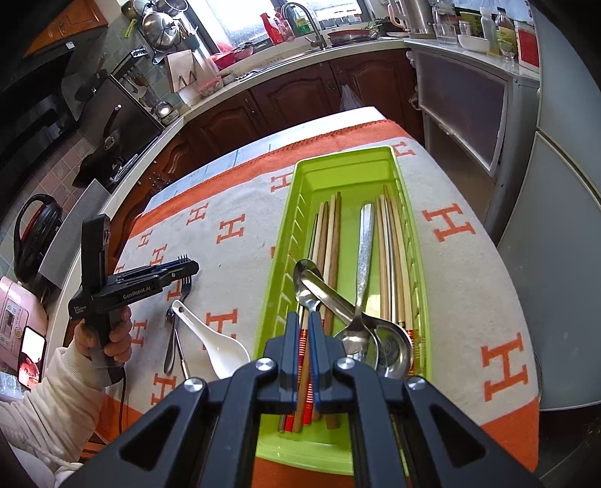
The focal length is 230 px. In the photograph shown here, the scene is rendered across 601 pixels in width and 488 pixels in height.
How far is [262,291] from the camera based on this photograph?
0.780 ft

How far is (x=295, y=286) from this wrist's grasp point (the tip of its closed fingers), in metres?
0.075

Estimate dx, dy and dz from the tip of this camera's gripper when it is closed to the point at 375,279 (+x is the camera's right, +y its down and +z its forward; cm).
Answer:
(6.5, -1.8, 6.8)

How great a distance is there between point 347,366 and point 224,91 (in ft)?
3.761

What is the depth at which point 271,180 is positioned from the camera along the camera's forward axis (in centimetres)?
35.1

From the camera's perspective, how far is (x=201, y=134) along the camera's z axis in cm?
94.0

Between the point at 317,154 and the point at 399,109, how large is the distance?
845 millimetres

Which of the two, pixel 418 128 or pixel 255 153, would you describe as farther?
pixel 418 128

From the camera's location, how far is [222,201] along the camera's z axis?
0.373 meters

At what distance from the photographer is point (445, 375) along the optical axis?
0.132 meters

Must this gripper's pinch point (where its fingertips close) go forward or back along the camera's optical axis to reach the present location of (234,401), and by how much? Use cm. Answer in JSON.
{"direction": "back", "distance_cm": 7.1}

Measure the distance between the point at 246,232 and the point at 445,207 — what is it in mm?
249

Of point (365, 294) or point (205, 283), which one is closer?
point (365, 294)

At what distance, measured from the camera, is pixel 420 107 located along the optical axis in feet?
2.468

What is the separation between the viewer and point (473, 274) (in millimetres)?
163

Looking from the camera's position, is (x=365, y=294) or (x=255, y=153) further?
(x=255, y=153)

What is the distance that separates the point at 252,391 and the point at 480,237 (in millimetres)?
236

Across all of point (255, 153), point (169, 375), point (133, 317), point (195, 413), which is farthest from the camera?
point (255, 153)

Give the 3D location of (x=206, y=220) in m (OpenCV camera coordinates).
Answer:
(-0.160, -0.064, 0.358)

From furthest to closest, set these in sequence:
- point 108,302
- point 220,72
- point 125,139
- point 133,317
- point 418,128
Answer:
point 220,72, point 418,128, point 125,139, point 133,317, point 108,302

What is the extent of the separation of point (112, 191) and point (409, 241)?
2.769 feet

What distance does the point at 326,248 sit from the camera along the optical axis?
0.230 metres

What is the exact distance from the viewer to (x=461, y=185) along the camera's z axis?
0.706 metres

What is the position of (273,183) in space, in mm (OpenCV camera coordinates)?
(-44, -120, 346)

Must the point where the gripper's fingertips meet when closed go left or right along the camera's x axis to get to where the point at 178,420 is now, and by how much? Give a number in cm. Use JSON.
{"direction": "left", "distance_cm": 3.7}

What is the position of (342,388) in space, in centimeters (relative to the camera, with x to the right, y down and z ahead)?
(1.4, 4.6, 7.1)

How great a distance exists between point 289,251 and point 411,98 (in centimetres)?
107.3
